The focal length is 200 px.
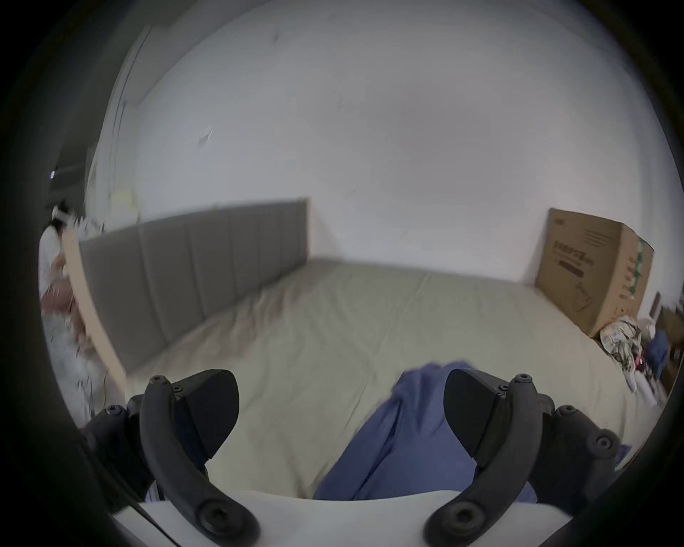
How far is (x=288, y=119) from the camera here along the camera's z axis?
1.04 m

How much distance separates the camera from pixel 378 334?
0.56 meters

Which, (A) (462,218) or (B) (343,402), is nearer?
(B) (343,402)

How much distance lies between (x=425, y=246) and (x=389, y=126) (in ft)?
2.35

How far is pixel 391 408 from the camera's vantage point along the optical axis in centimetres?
32.6

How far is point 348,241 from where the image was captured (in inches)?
47.90

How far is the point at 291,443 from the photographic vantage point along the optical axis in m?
0.26

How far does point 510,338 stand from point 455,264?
631 mm

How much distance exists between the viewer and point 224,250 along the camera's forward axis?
2.031 ft

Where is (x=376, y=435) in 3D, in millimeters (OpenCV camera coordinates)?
(58, 280, 275)

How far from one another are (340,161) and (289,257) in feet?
2.07

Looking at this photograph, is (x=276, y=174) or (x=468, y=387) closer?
(x=468, y=387)

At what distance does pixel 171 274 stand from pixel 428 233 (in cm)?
116.1

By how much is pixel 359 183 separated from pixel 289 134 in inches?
23.38

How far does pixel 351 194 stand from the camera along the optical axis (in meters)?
1.11

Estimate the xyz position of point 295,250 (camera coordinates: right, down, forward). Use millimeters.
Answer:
(-259, -130, 1085)

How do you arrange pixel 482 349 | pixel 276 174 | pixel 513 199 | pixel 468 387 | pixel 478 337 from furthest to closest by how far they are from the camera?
pixel 276 174 > pixel 513 199 > pixel 478 337 > pixel 482 349 > pixel 468 387

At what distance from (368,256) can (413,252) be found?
0.27 m

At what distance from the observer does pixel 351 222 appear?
1.17 m

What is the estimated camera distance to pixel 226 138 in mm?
1212

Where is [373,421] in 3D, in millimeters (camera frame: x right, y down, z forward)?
(57, 269, 302)

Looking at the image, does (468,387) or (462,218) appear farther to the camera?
(462,218)

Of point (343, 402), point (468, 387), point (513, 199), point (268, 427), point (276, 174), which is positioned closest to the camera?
point (468, 387)
